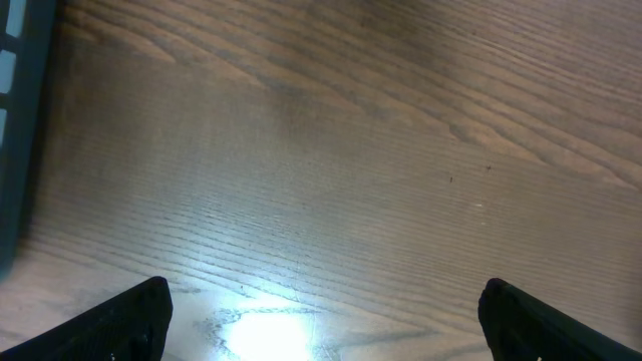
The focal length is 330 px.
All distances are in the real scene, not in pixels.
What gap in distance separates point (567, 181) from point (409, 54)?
0.20m

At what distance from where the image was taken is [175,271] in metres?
0.28

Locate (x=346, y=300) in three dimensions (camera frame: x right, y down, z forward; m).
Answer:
(0.021, 0.109, 0.298)

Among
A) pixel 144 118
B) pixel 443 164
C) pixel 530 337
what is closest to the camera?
pixel 530 337

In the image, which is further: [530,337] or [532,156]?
[532,156]

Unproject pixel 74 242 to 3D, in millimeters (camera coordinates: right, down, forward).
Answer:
(-206, 50, 266)

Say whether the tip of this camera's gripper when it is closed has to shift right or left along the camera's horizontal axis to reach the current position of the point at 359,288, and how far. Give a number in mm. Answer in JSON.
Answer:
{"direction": "right", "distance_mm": 34}

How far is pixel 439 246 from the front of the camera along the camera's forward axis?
30.4 cm

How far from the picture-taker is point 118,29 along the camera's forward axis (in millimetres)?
255

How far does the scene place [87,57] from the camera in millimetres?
255

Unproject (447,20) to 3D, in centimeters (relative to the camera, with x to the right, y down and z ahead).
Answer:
(10.9, -14.2, 28.5)

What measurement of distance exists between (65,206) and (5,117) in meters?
0.08

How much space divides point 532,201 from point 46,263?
1.421 feet

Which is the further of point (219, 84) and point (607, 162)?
point (607, 162)

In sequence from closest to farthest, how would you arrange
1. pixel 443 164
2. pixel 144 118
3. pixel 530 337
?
pixel 530 337, pixel 144 118, pixel 443 164

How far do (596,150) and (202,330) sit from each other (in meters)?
0.41

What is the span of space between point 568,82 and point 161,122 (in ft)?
1.21

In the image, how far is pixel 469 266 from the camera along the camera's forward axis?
1.015ft

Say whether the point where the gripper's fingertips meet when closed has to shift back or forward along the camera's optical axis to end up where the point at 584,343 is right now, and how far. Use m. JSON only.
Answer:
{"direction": "back", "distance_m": 0.036}

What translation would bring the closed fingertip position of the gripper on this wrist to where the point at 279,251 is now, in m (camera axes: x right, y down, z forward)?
(-0.038, 0.028, 0.192)

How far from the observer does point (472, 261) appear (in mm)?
309

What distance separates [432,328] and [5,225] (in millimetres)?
364

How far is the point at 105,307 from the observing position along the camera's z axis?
0.07 meters

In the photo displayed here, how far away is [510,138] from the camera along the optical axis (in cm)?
30.2

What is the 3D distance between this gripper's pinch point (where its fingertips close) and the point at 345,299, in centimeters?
21.7

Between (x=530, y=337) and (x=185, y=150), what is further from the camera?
(x=185, y=150)

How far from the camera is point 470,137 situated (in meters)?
0.30
